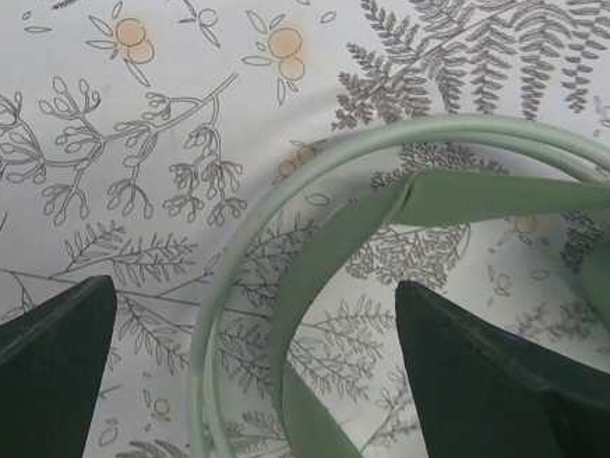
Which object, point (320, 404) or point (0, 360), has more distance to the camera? Point (320, 404).
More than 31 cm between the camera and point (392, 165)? No.
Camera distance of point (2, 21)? 18.8 cm.
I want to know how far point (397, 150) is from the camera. 22.0 cm.
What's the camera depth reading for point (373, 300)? 22.3 cm.
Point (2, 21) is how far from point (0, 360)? 15.4 cm.
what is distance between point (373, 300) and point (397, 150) 6.1 cm.
